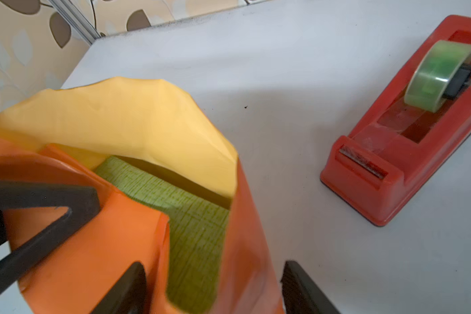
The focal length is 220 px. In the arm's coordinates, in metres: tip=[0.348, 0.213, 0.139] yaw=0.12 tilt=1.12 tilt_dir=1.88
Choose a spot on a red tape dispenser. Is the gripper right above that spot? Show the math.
Red tape dispenser: at (442, 94)
Going straight down, the gripper lands at: (267, 294)
Error right in the image ~ 0.148 m
Error up in the image ~ 0.100 m
Image right, in the arm's axes = (cos(yaw), sin(yaw)) = (cos(0.12), sin(0.12)) = (0.993, 0.120)
Image up, in the arm's axes = (-sin(yaw), cos(yaw)) = (-0.120, 0.993)
Move = error right * image right + error up * image up = 0.148 * (0.993, 0.120) + 0.100 * (-0.120, 0.993) = (0.135, 0.117) m
Goal = tip + move = (0.348, 0.213) + (0.135, 0.117) = (0.483, 0.330) m
Distance to move = sqrt(0.135**2 + 0.117**2) = 0.179 m
Lined up (within 0.02 m)? 0.179 >= 0.02, so no
